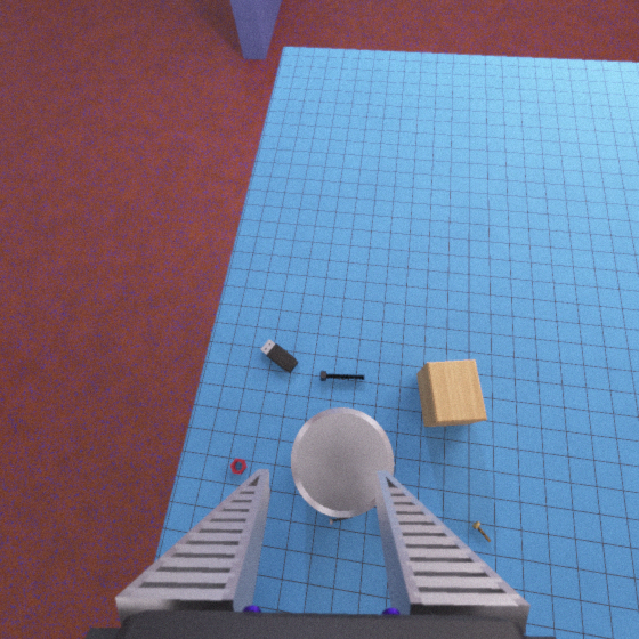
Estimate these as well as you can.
the bolt at pixel 482,532 left/right of gripper:
right
hand-cam up/down offset from the gripper's centerline to the bolt at pixel 482,532:
down 5.9 in
the plug horizontal side vs hand:
left
the block horizontal side vs hand:
right
